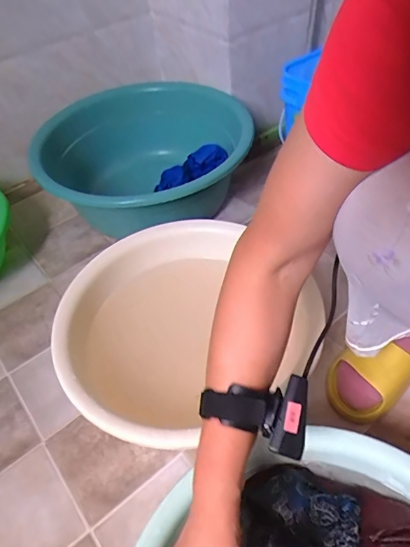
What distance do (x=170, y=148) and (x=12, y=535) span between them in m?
0.889

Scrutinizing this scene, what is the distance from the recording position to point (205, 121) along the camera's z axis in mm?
1122

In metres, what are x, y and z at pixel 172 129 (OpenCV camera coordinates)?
(-0.086, -0.379, 1.092)

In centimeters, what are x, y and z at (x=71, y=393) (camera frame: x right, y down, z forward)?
(-16.7, 15.0, 51.7)

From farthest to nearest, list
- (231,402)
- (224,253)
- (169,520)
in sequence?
(224,253)
(169,520)
(231,402)

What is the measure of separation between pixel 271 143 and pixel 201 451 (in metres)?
0.897

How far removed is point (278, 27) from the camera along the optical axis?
0.912 metres

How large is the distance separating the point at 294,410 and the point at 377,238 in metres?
0.173

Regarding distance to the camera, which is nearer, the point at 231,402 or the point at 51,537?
the point at 231,402

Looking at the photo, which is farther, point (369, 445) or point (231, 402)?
point (369, 445)

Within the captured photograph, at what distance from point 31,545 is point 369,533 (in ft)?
1.363

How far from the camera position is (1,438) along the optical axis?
0.633m

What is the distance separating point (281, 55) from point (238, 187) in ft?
1.022

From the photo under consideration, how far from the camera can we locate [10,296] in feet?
2.685

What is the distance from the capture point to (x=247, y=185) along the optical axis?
1.010 metres

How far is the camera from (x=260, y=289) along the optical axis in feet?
1.215

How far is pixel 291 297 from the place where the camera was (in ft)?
1.253

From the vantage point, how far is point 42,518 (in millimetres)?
552

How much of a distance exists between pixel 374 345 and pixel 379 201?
0.282 meters

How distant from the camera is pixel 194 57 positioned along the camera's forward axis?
3.191 ft

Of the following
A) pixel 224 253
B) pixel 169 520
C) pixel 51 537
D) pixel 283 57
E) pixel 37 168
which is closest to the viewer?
pixel 169 520

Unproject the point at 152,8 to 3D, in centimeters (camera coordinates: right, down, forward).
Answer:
(-12.5, -63.6, 99.1)

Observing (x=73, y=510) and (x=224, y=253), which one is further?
(x=224, y=253)
